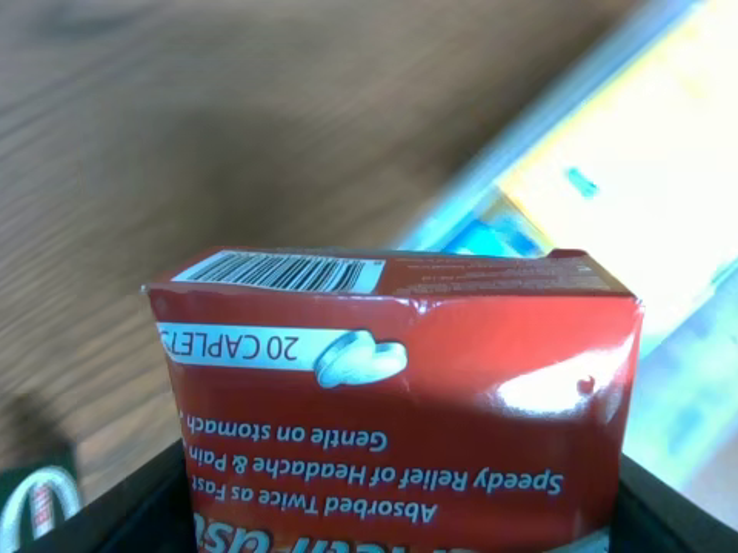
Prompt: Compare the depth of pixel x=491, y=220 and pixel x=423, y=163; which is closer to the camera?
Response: pixel x=491, y=220

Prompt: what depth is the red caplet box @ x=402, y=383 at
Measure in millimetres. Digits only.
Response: 66

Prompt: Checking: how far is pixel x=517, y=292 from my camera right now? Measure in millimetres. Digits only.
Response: 65

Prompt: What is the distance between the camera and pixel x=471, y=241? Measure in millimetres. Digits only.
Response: 262

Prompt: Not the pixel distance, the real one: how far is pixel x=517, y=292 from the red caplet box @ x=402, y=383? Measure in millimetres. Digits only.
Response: 19

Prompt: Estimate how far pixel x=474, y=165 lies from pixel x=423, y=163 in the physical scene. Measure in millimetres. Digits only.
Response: 31

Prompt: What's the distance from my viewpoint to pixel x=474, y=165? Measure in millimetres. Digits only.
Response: 300

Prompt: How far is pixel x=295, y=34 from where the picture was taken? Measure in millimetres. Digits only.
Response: 318

